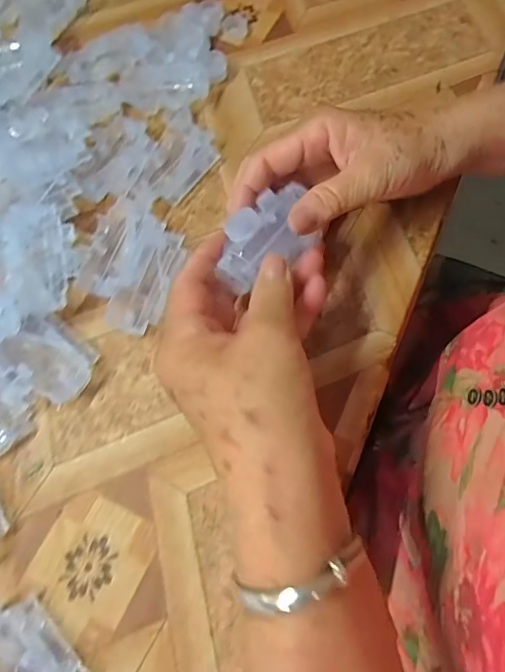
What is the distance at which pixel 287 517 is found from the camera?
19.7 cm

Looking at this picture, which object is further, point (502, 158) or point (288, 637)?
point (502, 158)

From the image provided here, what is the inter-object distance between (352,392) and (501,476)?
0.303 ft

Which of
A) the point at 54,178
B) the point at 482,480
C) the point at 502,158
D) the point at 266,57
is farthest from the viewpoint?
the point at 266,57

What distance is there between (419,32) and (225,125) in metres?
0.19

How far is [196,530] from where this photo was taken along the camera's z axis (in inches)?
11.56

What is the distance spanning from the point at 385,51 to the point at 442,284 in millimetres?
223

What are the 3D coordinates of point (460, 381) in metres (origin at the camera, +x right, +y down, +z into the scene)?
(0.140, 0.030, 0.317)

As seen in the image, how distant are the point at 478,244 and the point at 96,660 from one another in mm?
1112

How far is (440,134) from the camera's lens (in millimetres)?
265

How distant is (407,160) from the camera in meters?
0.26

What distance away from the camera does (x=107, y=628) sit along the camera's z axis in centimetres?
28.6

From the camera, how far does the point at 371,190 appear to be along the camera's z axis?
25.9 centimetres

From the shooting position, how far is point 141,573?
0.29 metres

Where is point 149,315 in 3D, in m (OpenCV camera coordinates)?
(-0.061, -0.015, 0.321)

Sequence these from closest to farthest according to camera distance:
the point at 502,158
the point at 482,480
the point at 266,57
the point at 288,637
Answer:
1. the point at 288,637
2. the point at 482,480
3. the point at 502,158
4. the point at 266,57

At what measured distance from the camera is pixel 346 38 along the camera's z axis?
387mm

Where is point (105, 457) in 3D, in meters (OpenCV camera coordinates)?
(-0.080, 0.066, 0.311)

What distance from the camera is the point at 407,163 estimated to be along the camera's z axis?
0.26m

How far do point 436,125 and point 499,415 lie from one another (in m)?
0.17

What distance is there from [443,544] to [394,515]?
0.10 meters

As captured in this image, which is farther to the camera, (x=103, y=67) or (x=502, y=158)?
(x=103, y=67)

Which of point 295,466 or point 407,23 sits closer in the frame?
point 295,466
